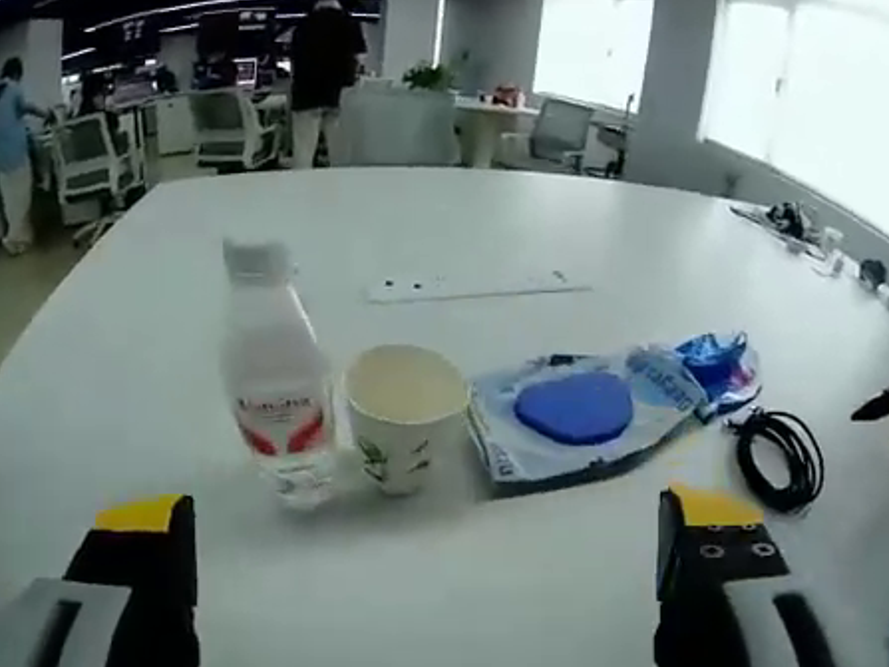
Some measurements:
Wedging a spacer between the paper cup and the blue disc, should it be placed just right or left of the blue disc in the image?

left

An arrow in the image starts at the blue disc and ends at the paper cup. Ignoring vertical movement, which way does it point, left or right?

left

Suppose the bottle seen at (275, 359) gets nudged to the left in the picture; would it end up more centred?

no

Using a heat-style depth colormap where near is light and far is dark, would the blue disc or the bottle seen at (275, 359) be the lighter patch? Answer the bottle seen at (275, 359) or the blue disc.

the bottle

